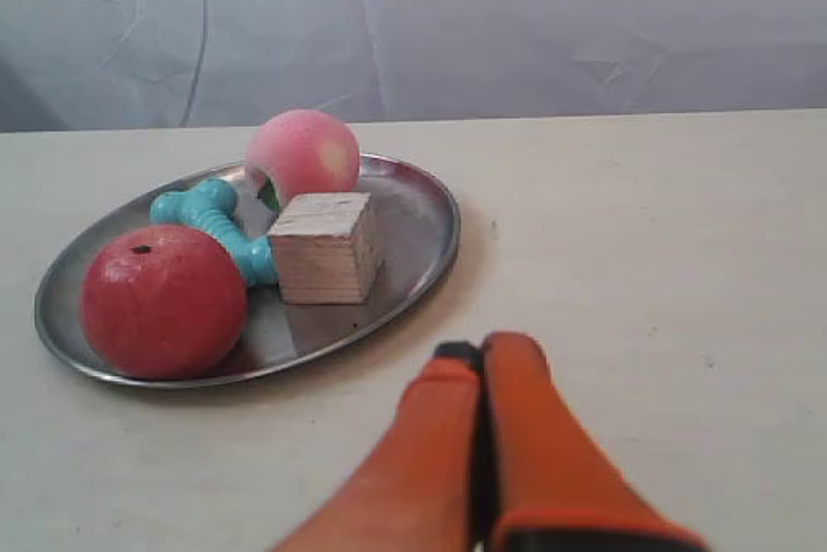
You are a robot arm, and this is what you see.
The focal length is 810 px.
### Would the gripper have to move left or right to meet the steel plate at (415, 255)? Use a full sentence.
Compared with the jaws, the steel plate at (415, 255) is off to the left.

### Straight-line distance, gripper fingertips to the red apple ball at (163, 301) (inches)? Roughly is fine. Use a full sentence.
Measured from the fingertips, the red apple ball at (163, 301) is 13 inches away.

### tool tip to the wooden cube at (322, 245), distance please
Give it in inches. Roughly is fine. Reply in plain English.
Straight-line range from the fingertips to the wooden cube at (322, 245): 14 inches.

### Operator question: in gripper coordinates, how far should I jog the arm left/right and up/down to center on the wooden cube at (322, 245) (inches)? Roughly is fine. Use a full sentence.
Aligning the claw with the wooden cube at (322, 245) in the end effector's frame takes 4 inches left and 5 inches down.

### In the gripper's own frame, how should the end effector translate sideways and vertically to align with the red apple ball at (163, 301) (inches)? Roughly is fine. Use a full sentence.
The in-plane displacement from the gripper axis to the red apple ball at (163, 301) amounts to 6 inches left and 5 inches down.

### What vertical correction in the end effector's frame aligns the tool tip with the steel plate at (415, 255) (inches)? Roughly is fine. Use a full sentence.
The up/down offset of the steel plate at (415, 255) from the tool axis, in the gripper's frame, is 6 inches down.

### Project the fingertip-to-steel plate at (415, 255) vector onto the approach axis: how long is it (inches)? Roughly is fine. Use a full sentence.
Along the tool axis, the steel plate at (415, 255) sits beyond the tool tip by 15 inches.

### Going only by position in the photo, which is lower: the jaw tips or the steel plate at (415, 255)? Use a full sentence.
In the photo, the jaw tips appear lower than the steel plate at (415, 255).

